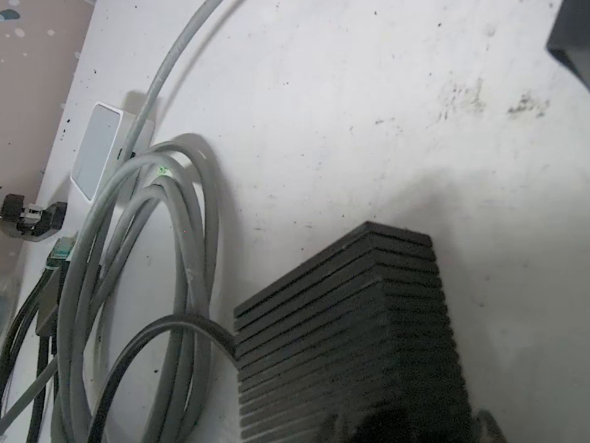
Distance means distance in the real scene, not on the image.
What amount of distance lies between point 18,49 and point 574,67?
2.675ft

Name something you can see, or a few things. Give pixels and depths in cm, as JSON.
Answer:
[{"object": "switch", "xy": [350, 334], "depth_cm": 10.7}]

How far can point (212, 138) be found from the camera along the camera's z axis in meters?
0.265

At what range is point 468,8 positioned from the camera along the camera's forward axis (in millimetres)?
125

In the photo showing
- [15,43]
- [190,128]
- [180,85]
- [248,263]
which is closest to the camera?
[248,263]

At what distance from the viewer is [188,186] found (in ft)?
0.800

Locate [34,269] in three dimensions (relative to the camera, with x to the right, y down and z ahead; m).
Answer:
(-0.290, 0.050, 0.589)

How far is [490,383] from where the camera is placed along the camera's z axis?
9.8 centimetres

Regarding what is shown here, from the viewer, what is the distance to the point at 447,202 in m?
0.119

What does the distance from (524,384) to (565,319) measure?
18 mm

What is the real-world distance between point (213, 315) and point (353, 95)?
0.121 metres

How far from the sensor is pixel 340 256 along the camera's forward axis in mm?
115

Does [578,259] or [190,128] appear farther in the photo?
[190,128]

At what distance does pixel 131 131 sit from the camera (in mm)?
344

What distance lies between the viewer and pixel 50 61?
745 mm

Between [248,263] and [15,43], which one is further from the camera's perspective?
[15,43]

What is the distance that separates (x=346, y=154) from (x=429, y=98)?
0.135 feet

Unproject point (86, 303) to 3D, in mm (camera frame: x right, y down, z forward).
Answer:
(-135, 51, 338)
